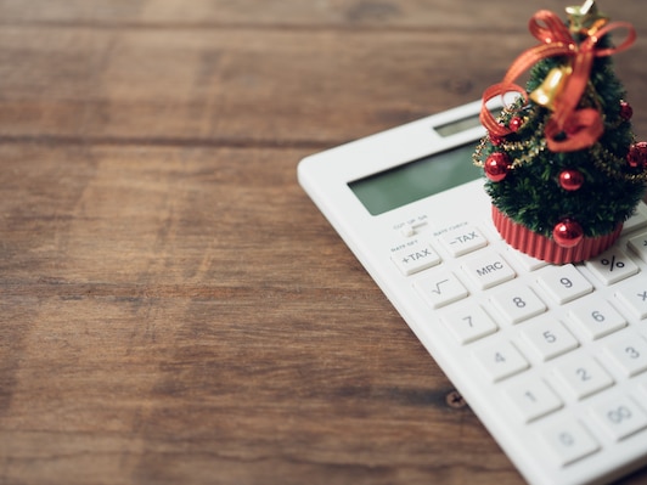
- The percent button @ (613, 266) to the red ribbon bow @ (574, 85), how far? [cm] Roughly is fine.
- 8 cm
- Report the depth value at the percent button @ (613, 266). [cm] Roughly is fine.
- 47 cm
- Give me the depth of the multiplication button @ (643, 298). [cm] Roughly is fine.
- 46 cm
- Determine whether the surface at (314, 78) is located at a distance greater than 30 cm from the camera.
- yes
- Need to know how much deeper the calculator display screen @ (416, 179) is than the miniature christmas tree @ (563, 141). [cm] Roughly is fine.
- 8 cm
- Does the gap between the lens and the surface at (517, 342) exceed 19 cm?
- yes
